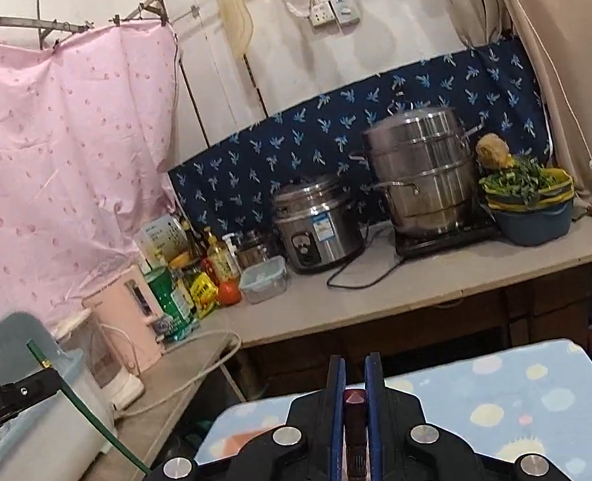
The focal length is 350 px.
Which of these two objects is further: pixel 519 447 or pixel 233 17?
pixel 233 17

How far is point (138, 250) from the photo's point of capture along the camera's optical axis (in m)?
1.237

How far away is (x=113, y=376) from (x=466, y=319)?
2.903 feet

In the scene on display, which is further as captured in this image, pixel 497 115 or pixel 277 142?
pixel 277 142

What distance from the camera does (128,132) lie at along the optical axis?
1166 millimetres

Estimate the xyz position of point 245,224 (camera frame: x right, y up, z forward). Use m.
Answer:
(-0.206, 0.068, 1.443)

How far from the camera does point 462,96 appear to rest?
1053 millimetres

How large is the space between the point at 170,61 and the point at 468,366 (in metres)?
1.525

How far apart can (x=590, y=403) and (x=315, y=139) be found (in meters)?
1.129

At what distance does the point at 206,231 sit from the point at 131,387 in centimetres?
66.3

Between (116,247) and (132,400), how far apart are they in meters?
0.586

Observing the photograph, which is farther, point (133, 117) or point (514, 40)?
point (133, 117)

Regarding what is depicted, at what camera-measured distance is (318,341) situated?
3.040ft

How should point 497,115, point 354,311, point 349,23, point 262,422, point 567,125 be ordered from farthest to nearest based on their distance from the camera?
point 349,23 → point 497,115 → point 567,125 → point 354,311 → point 262,422

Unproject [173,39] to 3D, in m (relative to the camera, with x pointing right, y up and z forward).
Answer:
(-0.559, 0.871, 1.292)

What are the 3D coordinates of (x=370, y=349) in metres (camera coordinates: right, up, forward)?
(0.190, -0.283, 0.878)

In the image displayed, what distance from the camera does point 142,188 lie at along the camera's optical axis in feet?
4.130

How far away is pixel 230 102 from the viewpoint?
1370mm

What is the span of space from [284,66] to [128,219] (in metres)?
0.817

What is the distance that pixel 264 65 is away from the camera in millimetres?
1295

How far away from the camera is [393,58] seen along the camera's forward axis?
3.853 ft

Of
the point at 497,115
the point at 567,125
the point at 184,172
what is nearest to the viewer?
the point at 567,125

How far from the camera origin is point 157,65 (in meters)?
1.267
